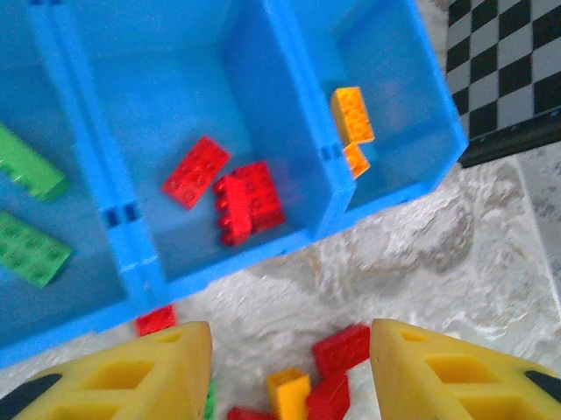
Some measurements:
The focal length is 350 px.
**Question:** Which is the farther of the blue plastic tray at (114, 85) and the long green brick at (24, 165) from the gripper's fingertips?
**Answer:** The blue plastic tray.

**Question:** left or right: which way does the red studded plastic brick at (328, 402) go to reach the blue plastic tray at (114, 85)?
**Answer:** Left.

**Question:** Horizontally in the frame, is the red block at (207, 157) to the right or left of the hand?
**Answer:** Left.

